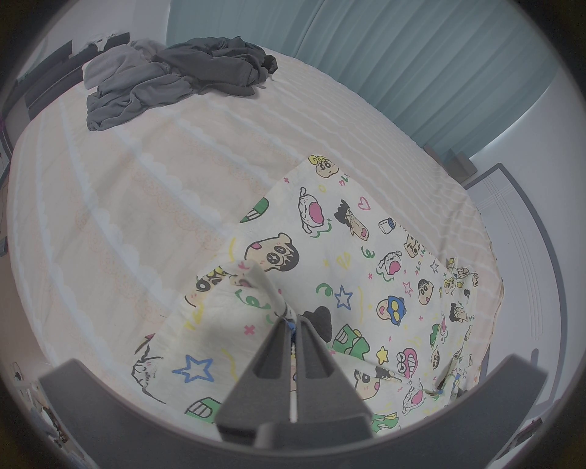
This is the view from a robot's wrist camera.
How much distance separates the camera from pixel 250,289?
0.112 m or so.

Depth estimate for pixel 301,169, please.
Its depth is about 0.201 m.

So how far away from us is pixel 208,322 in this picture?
Roughly 0.092 m from the viewpoint.

